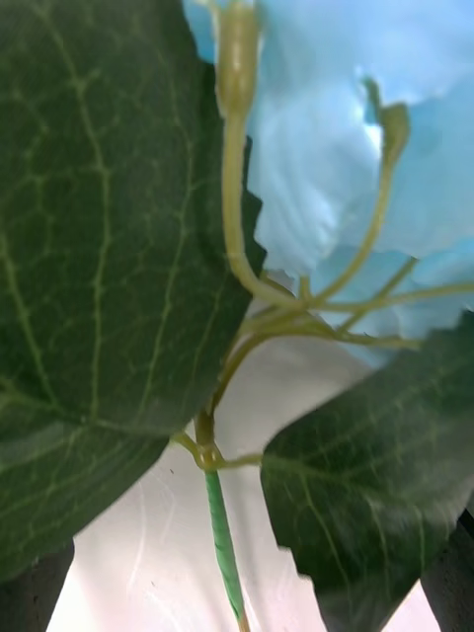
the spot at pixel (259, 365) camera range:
112 millimetres
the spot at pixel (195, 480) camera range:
119 millimetres
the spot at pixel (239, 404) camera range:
114 millimetres
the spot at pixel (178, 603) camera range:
125 millimetres
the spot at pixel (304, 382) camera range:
111 millimetres
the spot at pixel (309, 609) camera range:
119 millimetres
